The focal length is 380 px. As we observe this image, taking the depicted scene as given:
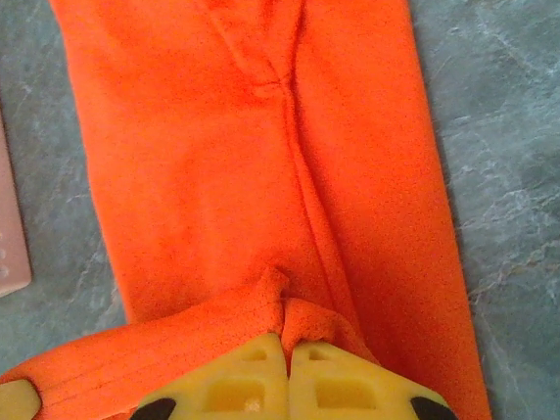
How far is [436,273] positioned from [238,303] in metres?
0.066

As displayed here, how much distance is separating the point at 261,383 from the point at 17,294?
1.215 ft

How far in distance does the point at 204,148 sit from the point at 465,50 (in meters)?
0.109

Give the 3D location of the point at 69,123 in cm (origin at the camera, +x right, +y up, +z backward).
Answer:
(-15.2, 6.2, -27.9)

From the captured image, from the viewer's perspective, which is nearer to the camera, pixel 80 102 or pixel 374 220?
pixel 374 220

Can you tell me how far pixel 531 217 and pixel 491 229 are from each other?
0.46 inches

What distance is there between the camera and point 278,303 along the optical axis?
4.38 inches

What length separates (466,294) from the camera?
0.403 feet

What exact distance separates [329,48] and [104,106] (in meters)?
0.128

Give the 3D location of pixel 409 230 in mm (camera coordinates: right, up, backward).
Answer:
(44, -7, -129)

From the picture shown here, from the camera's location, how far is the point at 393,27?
0.428 feet

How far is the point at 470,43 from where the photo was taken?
4.82 inches

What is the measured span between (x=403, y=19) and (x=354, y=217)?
0.231ft

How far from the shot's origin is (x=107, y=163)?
21.2cm

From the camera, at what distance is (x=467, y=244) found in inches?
4.97

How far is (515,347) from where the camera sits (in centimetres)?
11.9

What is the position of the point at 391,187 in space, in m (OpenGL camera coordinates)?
(0.039, 0.008, -0.132)

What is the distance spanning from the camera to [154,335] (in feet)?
0.444

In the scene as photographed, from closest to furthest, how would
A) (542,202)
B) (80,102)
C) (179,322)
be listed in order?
1. (542,202)
2. (179,322)
3. (80,102)

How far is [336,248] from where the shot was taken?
0.142 m

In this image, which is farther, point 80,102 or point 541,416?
point 80,102

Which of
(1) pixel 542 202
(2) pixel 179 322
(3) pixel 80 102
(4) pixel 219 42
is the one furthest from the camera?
(3) pixel 80 102

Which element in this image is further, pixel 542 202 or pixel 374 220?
pixel 374 220
